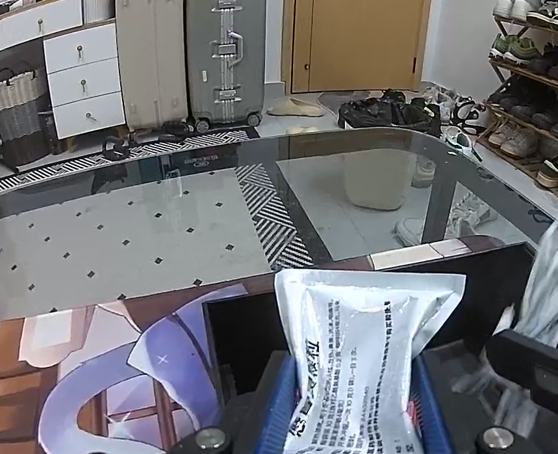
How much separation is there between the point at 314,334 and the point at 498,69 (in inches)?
75.28

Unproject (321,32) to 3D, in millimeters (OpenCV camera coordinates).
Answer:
(209, -1160, 2169)

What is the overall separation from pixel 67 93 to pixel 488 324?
1874 millimetres

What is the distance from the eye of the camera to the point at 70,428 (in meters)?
0.184

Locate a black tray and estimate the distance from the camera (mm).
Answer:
(236, 341), 175 mm

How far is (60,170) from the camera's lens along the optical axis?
159.0 cm

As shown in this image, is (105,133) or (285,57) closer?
(105,133)

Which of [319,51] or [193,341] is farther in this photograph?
[319,51]

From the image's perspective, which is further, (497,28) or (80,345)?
(497,28)

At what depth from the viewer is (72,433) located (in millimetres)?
181

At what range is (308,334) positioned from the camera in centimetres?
12.9

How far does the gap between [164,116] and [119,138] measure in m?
0.232

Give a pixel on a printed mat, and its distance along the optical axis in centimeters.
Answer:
(54, 406), 19.5 centimeters

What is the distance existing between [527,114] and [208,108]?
4.560 feet

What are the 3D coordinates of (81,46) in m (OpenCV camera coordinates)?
(-0.898, -0.786, 1.473)

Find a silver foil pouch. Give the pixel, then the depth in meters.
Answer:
(359,367), 0.110 meters

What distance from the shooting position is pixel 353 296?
129 millimetres

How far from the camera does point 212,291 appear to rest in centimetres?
28.0

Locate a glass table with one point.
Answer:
(99, 230)

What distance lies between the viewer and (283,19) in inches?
81.78

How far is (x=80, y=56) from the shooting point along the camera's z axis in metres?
1.495
